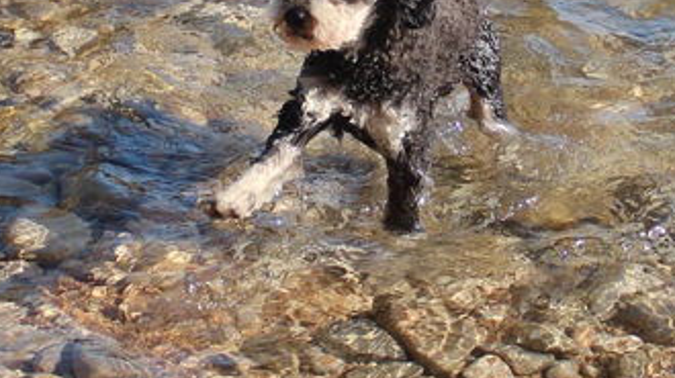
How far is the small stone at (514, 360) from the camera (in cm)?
400.4
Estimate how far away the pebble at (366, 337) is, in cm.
410.9
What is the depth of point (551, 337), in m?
4.10
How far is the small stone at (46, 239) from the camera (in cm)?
470.7
